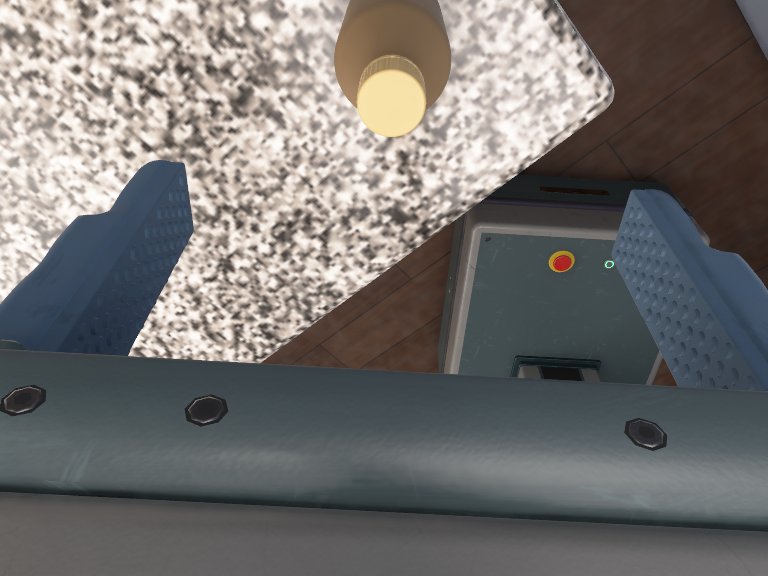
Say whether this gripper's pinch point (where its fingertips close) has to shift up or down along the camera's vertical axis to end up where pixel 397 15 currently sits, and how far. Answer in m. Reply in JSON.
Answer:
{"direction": "up", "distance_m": 0.091}

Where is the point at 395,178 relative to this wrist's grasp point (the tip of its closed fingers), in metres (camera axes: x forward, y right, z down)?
(0.229, 0.001, -0.048)

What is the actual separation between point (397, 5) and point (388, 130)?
61mm

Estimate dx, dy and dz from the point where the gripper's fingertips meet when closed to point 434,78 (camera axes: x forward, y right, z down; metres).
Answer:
(0.100, 0.015, -0.067)

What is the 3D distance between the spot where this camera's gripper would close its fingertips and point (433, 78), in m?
0.121

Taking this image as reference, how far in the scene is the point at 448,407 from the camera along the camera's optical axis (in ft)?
0.243

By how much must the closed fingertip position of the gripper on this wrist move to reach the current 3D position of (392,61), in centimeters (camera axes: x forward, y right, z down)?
(7.0, -0.3, -6.4)

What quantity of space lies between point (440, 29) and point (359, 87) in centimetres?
5.7

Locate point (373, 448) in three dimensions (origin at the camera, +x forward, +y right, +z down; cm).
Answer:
(6.8, -0.1, 1.7)

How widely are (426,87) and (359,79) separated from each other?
0.028m

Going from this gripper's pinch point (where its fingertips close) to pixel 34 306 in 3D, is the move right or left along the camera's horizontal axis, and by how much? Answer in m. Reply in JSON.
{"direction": "left", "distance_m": 0.064}

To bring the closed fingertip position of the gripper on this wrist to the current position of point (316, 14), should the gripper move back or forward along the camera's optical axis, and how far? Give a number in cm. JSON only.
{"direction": "forward", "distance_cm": 17.4}

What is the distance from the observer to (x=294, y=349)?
1658 mm

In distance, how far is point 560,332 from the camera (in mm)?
1276

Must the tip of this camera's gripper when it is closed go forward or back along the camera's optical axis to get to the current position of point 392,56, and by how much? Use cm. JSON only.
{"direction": "forward", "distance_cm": 7.7}

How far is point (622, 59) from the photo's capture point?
47.93 inches

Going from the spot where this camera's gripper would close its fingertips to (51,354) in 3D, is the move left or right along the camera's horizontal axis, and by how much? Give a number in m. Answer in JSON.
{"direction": "left", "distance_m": 0.047}

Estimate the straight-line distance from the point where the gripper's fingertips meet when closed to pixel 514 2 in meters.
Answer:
0.223

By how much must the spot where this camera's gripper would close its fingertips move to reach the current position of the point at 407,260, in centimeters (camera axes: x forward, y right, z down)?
(132.9, 5.0, -4.5)

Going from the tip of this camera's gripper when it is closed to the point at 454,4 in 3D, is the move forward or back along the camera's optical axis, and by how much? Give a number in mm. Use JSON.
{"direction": "forward", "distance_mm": 170}
